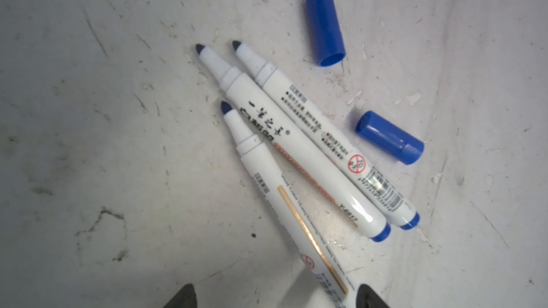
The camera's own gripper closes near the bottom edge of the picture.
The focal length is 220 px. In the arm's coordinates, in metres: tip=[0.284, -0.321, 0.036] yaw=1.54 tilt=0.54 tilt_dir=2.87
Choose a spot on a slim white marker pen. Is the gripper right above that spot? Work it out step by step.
Slim white marker pen: pixel (287, 95)
Where the gripper would land: (272, 282)
Offset right in the picture ≈ 0.005 m
Offset up in the picture ≈ 0.085 m
Picture right, in the arm's axes = (cos(yaw), sin(yaw)) = (cos(1.54), sin(1.54)) = (0.031, 1.000)
Picture up, in the arm's axes = (-sin(yaw), cos(yaw)) = (-1.000, 0.031)
Move = offset right · picture right + offset up · picture up = 0.005 · (0.031, 1.000) + 0.085 · (-1.000, 0.031) = (-0.085, 0.008) m
Goal = tip + move = (0.284, -0.321) + (-0.085, 0.008) = (0.199, -0.313) m
Length of the move = √((-0.085)² + 0.008²) = 0.085 m
Lined up (within 0.02 m)? 0.085 ≥ 0.02, so no
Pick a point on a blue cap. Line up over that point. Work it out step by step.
Blue cap: pixel (330, 52)
Where the gripper would land: (272, 282)
Offset right in the picture ≈ 0.027 m
Offset up in the picture ≈ 0.108 m
Picture right, in the arm's axes = (cos(yaw), sin(yaw)) = (cos(1.54), sin(1.54)) = (0.031, 1.000)
Picture up, in the arm's axes = (-sin(yaw), cos(yaw)) = (-1.000, 0.031)
Move = offset right · picture right + offset up · picture up = 0.027 · (0.031, 1.000) + 0.108 · (-1.000, 0.031) = (-0.107, 0.030) m
Goal = tip + move = (0.284, -0.321) + (-0.107, 0.030) = (0.177, -0.291) m
Length of the move = √((-0.107)² + 0.030²) = 0.111 m
Lined up already (within 0.02 m)? 0.111 ≥ 0.02, so no
